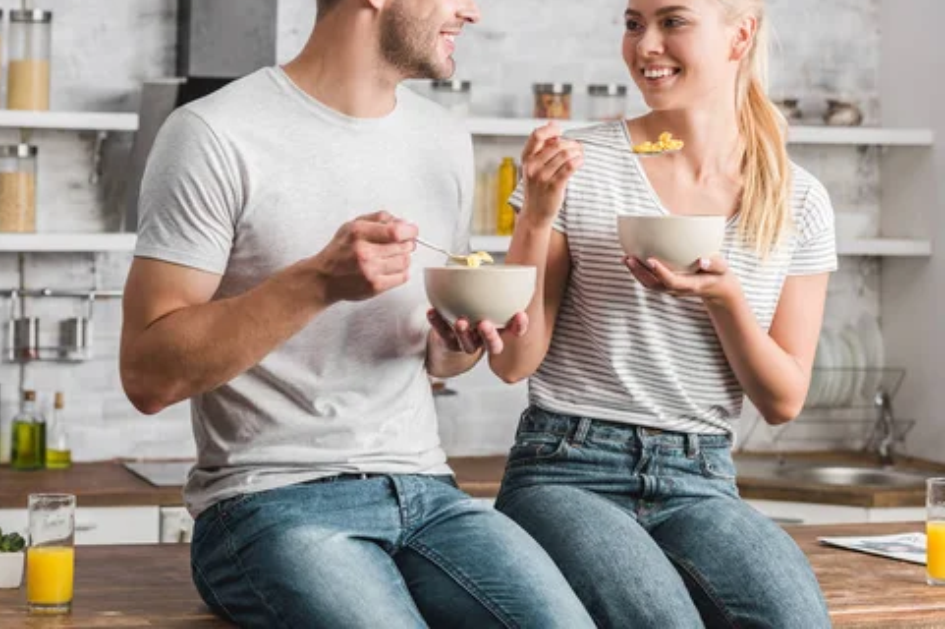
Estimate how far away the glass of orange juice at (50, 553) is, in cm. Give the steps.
Edges: (51, 493), (49, 612)
True size ~ 16.3 cm
Size in pixels = sqrt((51 - 49)**2 + (612 - 493)**2) = 119 px
Focal length ~ 1760 px
Depth = focal length * true size / size in pixels = 1760 * 16.3 / 119 = 241.1 cm
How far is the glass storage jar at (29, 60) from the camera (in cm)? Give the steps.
Edges: (30, 8), (28, 110)
True size ~ 26.6 cm
Size in pixels = sqrt((30 - 28)**2 + (110 - 8)**2) = 102 px
Depth = focal length * true size / size in pixels = 1760 * 26.6 / 102 = 459.0 cm
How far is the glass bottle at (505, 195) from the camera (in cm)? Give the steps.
Edges: (508, 156), (503, 235)
True size ~ 22.2 cm
Size in pixels = sqrt((508 - 503)**2 + (235 - 156)**2) = 79 px
Depth = focal length * true size / size in pixels = 1760 * 22.2 / 79 = 494.6 cm
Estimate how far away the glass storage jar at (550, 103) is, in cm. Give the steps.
Edges: (533, 100), (571, 100)
True size ~ 11.0 cm
Size in pixels = 571 - 533 = 38 px
Depth = focal length * true size / size in pixels = 1760 * 11.0 / 38 = 509.5 cm
